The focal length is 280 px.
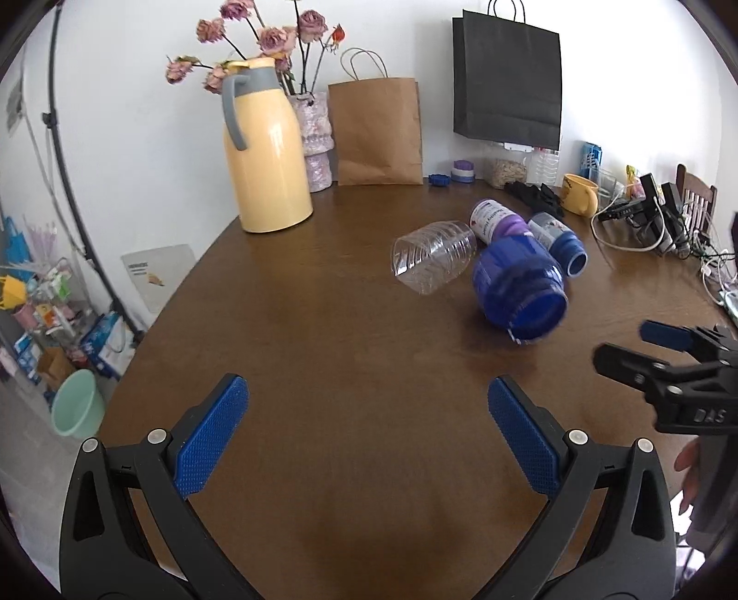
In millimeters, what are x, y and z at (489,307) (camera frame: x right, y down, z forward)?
(108, 12, 234)

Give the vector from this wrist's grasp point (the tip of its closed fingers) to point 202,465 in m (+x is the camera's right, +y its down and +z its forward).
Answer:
(-0.050, 0.018, -0.067)

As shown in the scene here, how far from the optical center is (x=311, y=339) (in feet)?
0.883

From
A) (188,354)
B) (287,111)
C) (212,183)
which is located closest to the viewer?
(188,354)

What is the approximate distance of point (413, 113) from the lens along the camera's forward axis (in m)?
0.544

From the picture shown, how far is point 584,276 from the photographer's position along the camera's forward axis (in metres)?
0.322

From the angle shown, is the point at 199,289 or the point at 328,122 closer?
the point at 199,289

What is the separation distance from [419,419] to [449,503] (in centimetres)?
7.1

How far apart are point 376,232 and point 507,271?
0.257 meters

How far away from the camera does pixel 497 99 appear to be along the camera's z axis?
45.8 centimetres

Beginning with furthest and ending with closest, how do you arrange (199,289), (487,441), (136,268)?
(136,268)
(199,289)
(487,441)

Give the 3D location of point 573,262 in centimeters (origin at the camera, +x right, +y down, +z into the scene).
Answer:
(27.5, -4.0, 30.2)

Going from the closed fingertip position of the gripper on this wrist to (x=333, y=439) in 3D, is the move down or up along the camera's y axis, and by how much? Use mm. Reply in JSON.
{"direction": "down", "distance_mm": 73}

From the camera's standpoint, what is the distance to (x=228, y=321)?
0.295m

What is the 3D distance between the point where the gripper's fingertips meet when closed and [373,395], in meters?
0.099

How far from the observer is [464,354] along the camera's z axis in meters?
0.243

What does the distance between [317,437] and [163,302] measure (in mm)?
1152

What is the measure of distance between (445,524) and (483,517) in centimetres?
2.6

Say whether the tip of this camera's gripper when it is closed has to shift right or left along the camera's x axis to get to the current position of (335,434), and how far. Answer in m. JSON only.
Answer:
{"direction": "left", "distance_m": 0.023}

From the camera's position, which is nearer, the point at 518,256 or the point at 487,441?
the point at 487,441

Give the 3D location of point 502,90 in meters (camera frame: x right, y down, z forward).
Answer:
(0.294, -0.437, 0.444)

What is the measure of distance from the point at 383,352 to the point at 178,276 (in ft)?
3.214

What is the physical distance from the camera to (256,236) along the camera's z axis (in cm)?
46.2

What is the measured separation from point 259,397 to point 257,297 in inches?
5.60

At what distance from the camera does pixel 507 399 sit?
0.292 feet

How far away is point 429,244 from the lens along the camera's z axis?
28.3 cm

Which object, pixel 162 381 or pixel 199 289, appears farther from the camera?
pixel 199 289
